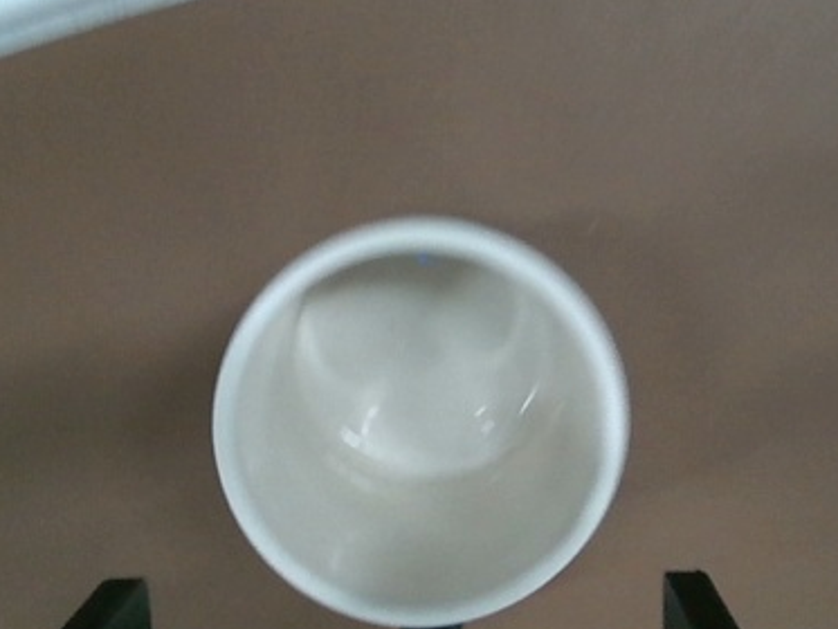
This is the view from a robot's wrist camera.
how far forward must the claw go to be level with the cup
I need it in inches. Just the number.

4.4

